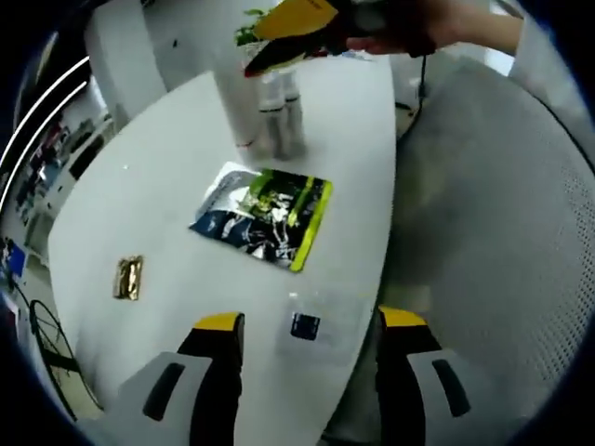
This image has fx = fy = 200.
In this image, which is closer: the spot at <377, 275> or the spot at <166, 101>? The spot at <377, 275>.
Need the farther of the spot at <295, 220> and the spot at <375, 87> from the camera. The spot at <375, 87>.
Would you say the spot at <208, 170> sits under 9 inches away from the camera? No.
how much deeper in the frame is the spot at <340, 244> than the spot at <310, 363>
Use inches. 2.4 inches.
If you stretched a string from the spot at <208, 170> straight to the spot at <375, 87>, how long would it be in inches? 19.8 inches.
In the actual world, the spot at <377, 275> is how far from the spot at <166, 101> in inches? 42.7 inches.
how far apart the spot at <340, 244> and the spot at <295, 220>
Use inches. 2.2 inches.
